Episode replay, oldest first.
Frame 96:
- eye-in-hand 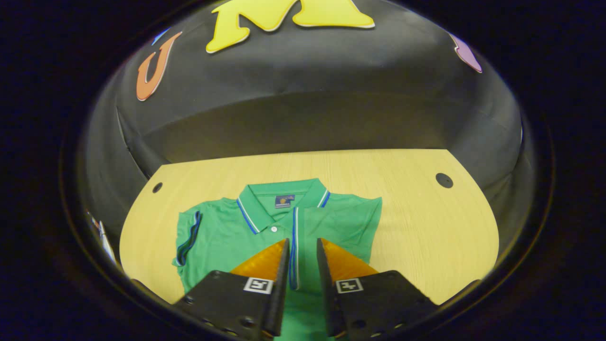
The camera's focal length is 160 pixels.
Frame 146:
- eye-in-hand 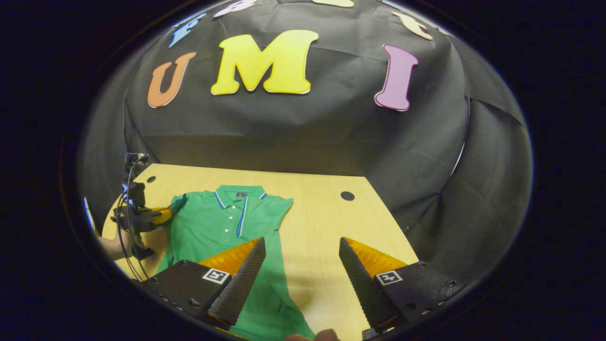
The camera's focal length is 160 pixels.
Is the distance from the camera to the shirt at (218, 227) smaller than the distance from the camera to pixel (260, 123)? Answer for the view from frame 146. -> Yes
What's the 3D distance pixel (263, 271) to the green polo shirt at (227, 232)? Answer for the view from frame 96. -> approx 176 mm
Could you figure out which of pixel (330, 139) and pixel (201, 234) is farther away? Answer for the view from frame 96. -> Looks like pixel (330, 139).
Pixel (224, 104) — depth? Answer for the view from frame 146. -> Roughly 422 mm from the viewpoint.
